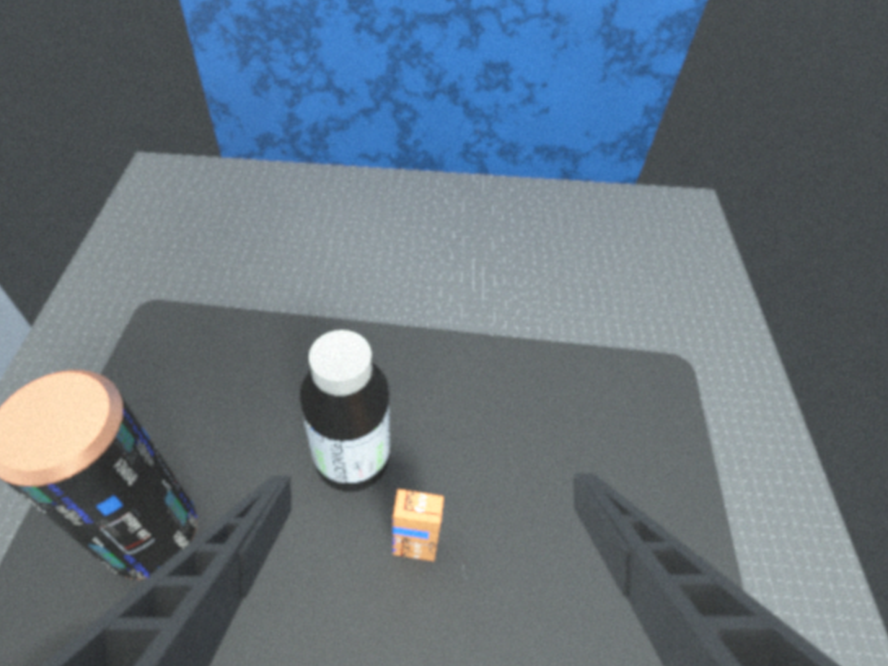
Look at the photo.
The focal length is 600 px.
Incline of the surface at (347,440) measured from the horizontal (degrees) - 90 degrees
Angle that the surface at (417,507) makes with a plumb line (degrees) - 90 degrees
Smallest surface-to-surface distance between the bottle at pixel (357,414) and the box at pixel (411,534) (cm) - 3.2 centimetres
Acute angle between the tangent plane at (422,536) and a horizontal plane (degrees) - 90 degrees
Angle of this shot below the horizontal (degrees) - 53 degrees
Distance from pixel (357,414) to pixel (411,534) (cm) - 7.1 centimetres
